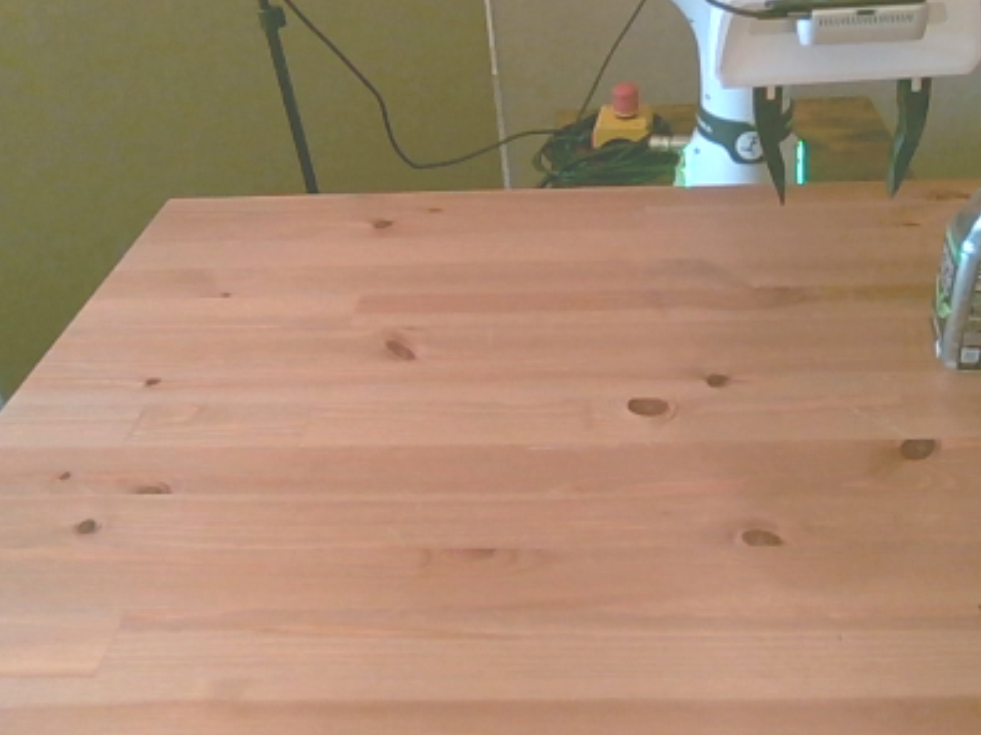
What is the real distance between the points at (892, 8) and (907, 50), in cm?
3.3
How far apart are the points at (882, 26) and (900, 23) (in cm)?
1.2
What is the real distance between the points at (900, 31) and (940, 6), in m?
0.031
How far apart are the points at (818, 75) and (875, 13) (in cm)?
5.8
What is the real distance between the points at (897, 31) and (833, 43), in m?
0.046
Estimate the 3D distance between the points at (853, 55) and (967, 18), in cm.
8.2
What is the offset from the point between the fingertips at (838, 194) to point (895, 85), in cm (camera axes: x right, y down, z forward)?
3.4, -8.0, -3.9
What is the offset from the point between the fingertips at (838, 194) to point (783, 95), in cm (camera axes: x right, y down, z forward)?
-5.2, -7.1, -4.5
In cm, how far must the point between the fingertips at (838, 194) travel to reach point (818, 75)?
10.6
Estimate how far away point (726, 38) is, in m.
0.701
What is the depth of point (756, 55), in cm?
71.0
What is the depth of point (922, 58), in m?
0.706
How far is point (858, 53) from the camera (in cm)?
70.6
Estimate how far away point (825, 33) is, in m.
0.701
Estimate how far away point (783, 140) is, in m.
0.745
